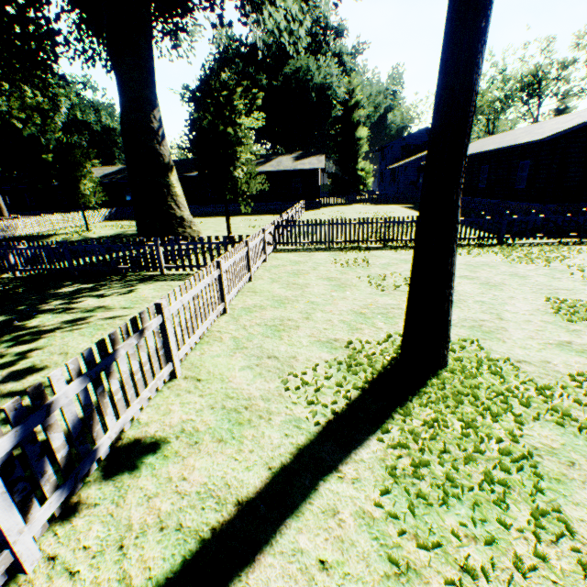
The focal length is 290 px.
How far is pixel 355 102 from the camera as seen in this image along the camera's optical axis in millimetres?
37562

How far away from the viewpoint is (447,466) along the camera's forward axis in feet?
9.91

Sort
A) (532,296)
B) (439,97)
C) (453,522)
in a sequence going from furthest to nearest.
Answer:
(532,296) → (439,97) → (453,522)

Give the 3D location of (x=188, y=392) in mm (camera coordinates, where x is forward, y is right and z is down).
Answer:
(4328, -1549, 1454)

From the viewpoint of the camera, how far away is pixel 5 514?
215cm

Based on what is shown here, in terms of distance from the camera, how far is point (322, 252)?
12742 mm

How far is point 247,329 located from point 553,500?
4.94 m

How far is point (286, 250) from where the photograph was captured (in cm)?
1345

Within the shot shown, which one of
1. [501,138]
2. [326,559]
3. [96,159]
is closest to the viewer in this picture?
[326,559]

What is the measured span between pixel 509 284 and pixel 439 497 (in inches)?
283

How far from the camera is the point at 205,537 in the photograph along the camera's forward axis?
2508 millimetres

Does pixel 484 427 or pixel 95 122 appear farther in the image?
pixel 95 122

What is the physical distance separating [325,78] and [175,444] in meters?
48.9

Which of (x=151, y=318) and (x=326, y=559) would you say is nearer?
(x=326, y=559)

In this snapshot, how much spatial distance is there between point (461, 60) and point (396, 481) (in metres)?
4.40

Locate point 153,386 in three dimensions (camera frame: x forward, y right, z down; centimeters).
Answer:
(407, -194, 129)

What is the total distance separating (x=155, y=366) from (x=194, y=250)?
6.78 m

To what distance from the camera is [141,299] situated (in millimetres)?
8195

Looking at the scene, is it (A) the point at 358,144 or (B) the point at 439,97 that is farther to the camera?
(A) the point at 358,144

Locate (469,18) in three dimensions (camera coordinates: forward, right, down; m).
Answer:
(2.98, 1.79, -2.79)

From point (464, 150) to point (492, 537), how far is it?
154 inches

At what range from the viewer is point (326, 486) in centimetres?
288

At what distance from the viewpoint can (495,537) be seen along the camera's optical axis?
234 centimetres
